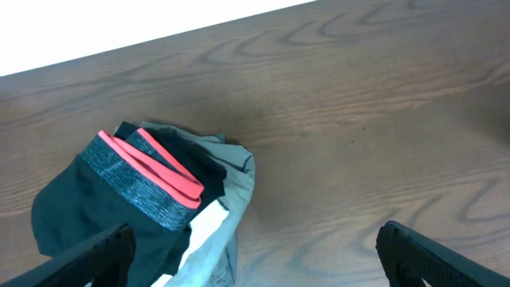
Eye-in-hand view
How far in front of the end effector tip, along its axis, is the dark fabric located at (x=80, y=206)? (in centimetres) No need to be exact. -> 18
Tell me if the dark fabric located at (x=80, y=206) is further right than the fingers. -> No.
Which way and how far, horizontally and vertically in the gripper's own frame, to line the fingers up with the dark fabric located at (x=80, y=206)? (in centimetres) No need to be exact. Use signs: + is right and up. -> (-22, -14)
